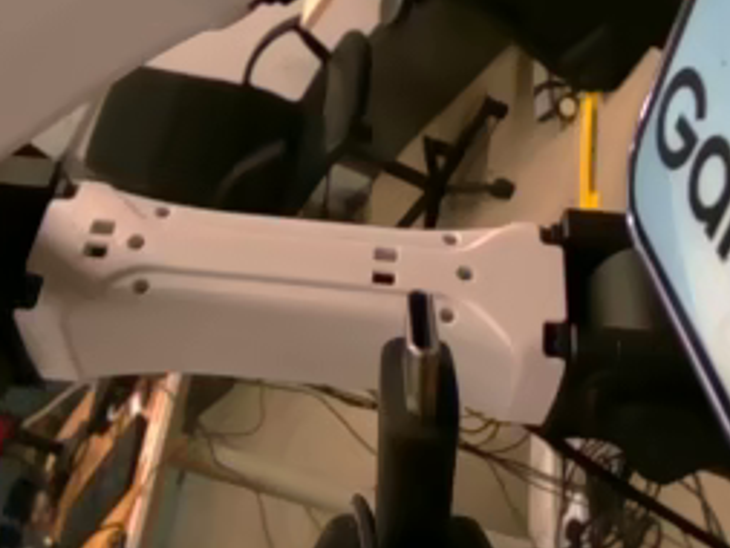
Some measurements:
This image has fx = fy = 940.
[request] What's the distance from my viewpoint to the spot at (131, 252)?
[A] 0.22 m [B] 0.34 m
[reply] B
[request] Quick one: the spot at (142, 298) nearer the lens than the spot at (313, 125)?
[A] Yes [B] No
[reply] A
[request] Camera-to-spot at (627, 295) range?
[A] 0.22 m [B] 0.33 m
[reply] B
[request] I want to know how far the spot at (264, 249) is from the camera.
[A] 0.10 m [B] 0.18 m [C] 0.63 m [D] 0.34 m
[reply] D
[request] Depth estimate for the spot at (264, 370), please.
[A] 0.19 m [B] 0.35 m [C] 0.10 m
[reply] B
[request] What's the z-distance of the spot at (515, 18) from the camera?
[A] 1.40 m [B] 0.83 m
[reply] A
